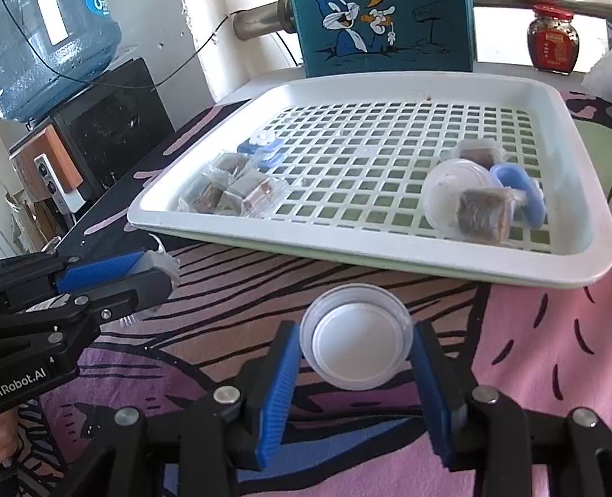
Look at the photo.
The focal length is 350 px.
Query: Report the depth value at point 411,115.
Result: 28.5 cm
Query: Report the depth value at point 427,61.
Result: 39.8 cm
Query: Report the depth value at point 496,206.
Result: 13.7 cm
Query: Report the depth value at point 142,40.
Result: 50.7 cm
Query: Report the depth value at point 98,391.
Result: 17.0 cm
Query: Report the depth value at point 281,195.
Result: 22.8 cm
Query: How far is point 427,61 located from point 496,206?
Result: 36.0 cm
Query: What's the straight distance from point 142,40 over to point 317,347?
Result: 65.3 cm
